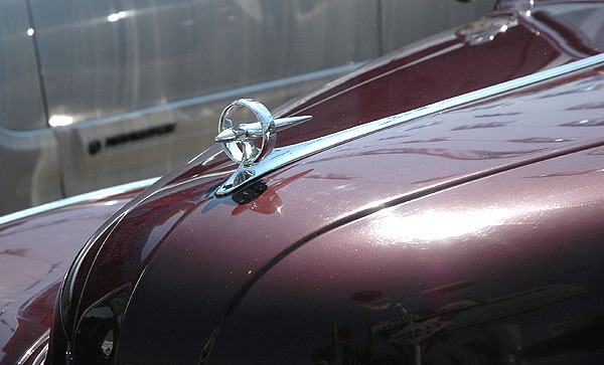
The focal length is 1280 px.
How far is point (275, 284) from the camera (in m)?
1.582
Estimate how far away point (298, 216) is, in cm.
163.6
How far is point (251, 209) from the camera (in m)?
1.696
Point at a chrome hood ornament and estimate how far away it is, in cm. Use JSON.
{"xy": [249, 140], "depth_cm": 180.6}
